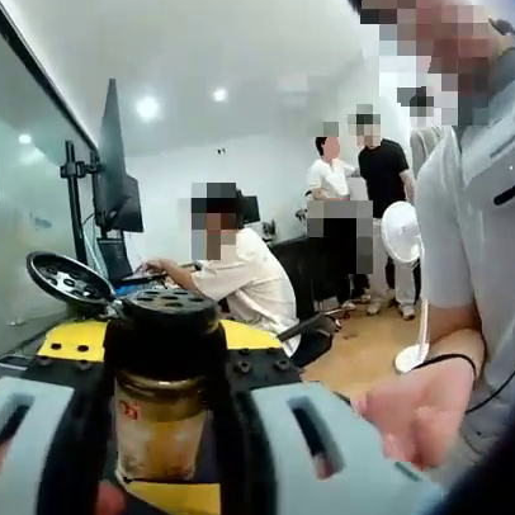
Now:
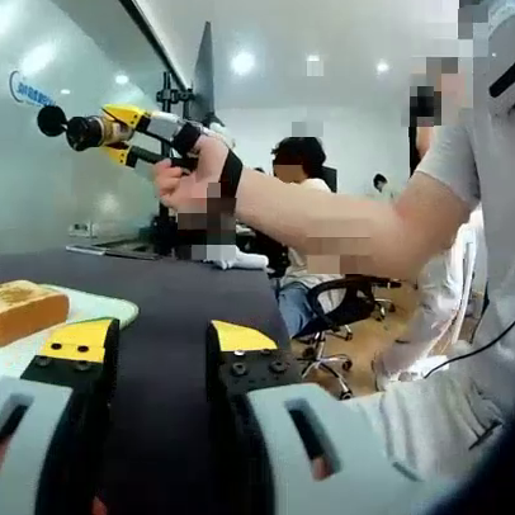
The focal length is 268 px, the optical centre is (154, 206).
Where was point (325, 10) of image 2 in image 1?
[232, 42]
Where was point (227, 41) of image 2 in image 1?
[129, 87]
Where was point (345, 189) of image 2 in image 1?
[270, 216]
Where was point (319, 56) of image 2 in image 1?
[225, 89]
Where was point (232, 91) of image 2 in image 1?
[138, 136]
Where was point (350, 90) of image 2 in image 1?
[259, 117]
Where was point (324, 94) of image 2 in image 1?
[231, 125]
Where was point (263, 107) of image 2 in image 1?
[170, 148]
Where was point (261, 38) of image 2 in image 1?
[165, 80]
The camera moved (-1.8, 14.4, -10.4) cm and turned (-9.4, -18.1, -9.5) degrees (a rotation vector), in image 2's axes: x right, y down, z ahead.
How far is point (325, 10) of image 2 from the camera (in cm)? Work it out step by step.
In image 1: (232, 42)
Lens distortion: too large to triangulate
Depth ≈ 129.2 cm
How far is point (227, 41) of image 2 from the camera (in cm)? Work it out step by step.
In image 1: (129, 87)
Lens distortion: too large to triangulate
Depth ≈ 198.0 cm
